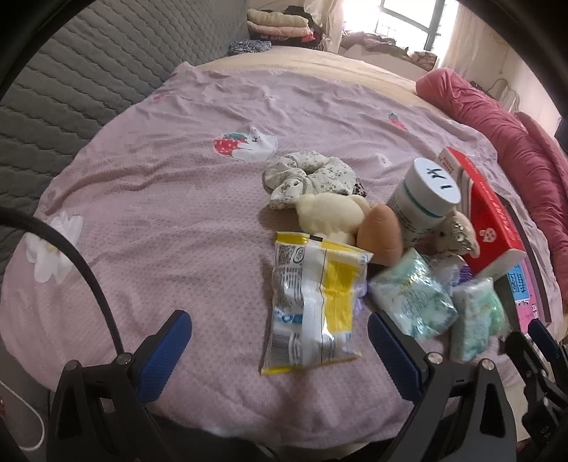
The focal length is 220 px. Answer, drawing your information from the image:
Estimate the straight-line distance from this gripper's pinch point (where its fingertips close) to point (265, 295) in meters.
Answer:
0.040

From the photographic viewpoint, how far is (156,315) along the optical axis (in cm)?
14.6

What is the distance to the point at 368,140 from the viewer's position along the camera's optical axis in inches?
13.11

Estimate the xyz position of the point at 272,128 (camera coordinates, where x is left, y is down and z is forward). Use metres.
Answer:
(0.014, -0.191, 0.313)

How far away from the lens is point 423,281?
15.0 centimetres

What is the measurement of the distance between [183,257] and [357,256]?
0.457 feet

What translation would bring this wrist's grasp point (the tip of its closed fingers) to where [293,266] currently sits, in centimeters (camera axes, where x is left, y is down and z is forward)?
(-0.9, -2.2, 1.8)

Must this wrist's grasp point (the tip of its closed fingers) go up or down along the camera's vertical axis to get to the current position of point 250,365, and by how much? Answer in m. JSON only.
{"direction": "down", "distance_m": 0.050}

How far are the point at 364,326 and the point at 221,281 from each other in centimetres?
12.2

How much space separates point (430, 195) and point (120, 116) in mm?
511

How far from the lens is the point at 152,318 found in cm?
14.3

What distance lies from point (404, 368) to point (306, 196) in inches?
5.61

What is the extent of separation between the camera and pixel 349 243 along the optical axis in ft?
0.540

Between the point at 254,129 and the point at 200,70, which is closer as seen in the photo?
the point at 254,129

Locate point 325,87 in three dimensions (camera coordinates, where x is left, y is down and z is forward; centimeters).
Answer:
(-11.4, -41.9, 44.8)

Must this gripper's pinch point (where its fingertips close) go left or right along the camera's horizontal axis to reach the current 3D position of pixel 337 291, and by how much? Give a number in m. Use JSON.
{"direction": "right", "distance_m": 0.038}

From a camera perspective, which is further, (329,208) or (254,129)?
(254,129)

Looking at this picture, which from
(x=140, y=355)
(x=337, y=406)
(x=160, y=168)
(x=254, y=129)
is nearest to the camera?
(x=140, y=355)

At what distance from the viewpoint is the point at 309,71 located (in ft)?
1.928

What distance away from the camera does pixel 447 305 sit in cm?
14.0

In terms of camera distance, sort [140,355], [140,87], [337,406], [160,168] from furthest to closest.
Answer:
[140,87]
[160,168]
[337,406]
[140,355]

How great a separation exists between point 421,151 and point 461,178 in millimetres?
196

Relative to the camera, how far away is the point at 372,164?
28.6cm

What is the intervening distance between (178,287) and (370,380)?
0.172 m

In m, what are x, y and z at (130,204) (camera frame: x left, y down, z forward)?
(0.167, -0.048, 0.197)

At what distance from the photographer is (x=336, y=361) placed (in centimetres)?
14.3

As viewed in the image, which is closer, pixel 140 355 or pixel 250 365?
pixel 140 355
